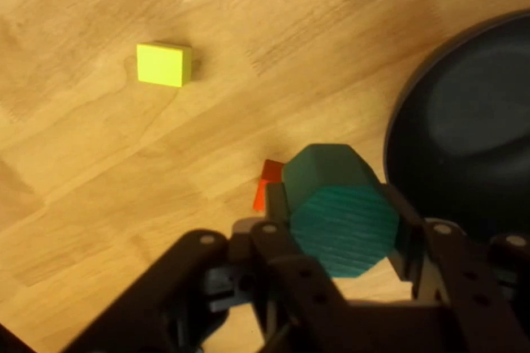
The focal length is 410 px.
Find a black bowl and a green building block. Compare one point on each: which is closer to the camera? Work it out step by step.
Black bowl: at (499, 141), depth ≈ 32.5 cm
Green building block: at (344, 216), depth ≈ 14.2 cm
Depths: 14.2 < 32.5
Answer: green building block
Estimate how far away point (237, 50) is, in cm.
32.1
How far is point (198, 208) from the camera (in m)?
0.408
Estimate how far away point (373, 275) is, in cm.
41.9
